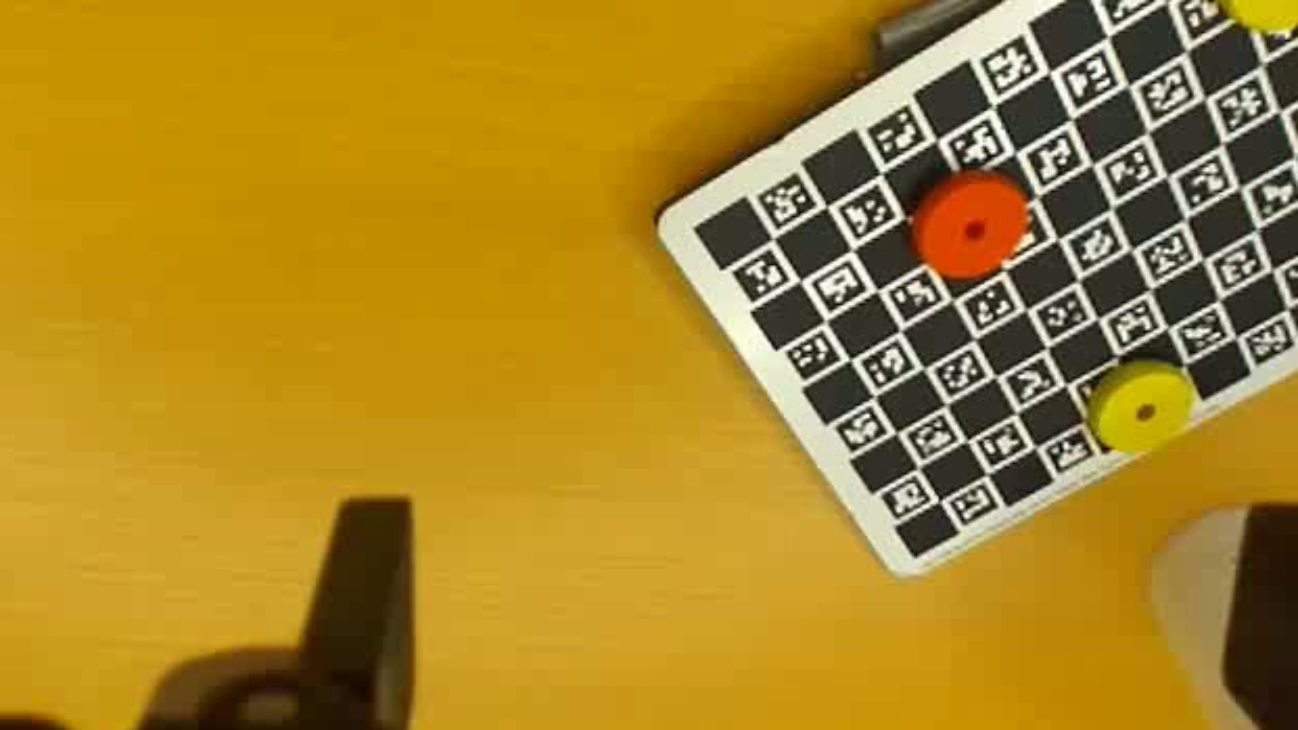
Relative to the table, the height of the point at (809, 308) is 1.6 centimetres.
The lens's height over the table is 46.3 centimetres.
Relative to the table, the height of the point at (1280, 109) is 1.5 centimetres.
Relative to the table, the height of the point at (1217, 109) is 1.6 centimetres.
